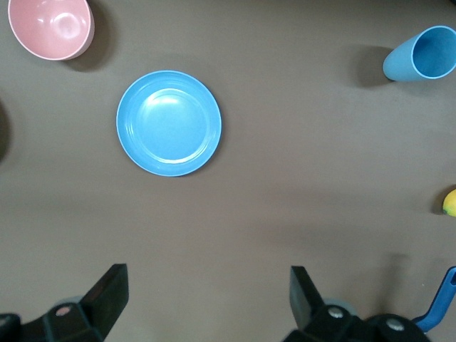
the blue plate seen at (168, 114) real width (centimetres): 19.9
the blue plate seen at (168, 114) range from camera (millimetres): 537
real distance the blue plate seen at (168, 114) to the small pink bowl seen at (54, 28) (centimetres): 25.4
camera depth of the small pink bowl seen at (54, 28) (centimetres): 50.0
